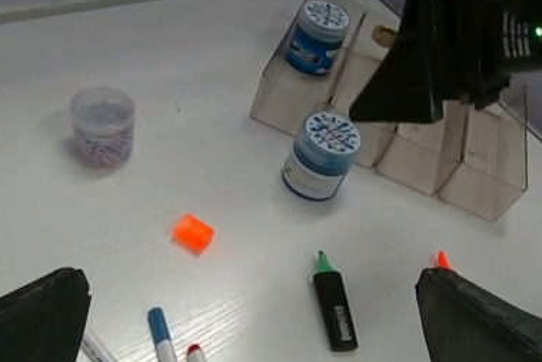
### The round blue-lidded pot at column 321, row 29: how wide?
0.060 meters

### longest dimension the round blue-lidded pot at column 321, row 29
0.091 meters

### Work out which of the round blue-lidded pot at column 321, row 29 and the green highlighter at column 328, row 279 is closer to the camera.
The green highlighter

